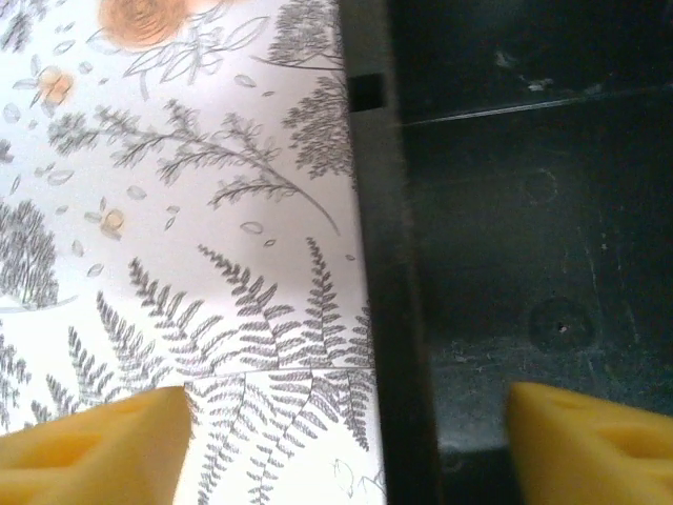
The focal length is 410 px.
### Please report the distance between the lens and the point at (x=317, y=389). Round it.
15 cm

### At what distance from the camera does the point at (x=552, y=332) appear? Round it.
13 cm

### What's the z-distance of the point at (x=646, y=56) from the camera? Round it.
12 cm

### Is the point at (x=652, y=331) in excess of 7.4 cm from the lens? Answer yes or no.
yes

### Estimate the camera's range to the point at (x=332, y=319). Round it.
15 cm

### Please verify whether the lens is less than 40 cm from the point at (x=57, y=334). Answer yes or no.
yes

